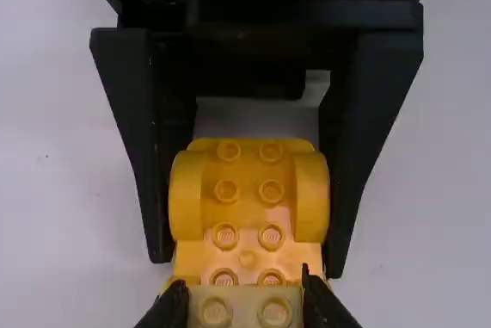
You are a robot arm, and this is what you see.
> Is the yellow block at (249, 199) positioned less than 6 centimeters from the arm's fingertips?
yep
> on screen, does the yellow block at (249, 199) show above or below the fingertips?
above
